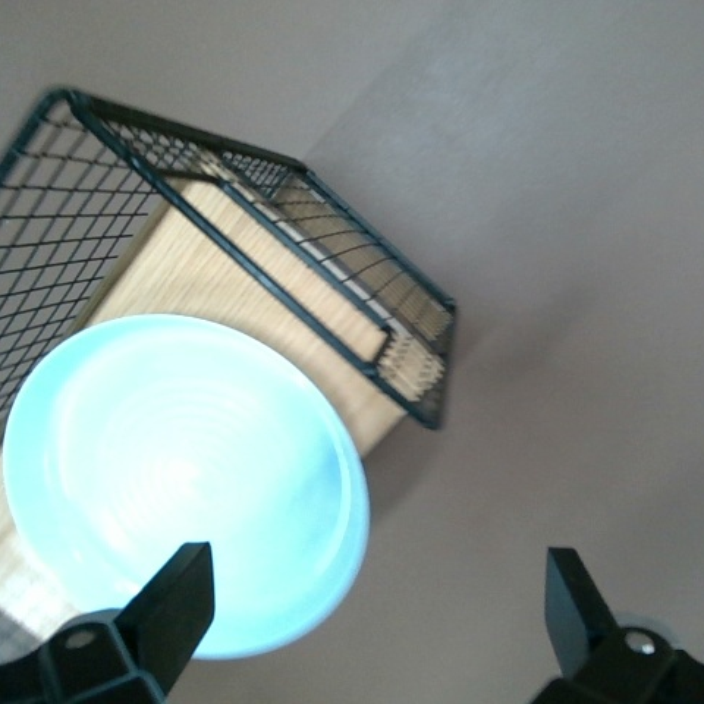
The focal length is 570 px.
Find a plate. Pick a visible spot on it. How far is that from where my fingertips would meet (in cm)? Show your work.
Where the fingertips would meet: pixel (385, 560), depth ≈ 16.4 cm
Plate: pixel (163, 431), depth ≈ 28.6 cm
Ahead = object depth - fingertip depth = 28.6 - 16.4 = 12.2 cm
Right of the fingertips ≈ -12.0 cm
Down from the fingertips ≈ -2.0 cm
Distance = sqrt(ahead^2 + right^2 + down^2) = sqrt(12.2^2 + (-12.0)^2 + (-2.0)^2) = 17.2 cm
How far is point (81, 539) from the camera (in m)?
0.295
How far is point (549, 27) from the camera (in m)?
0.377
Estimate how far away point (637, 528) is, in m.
0.456
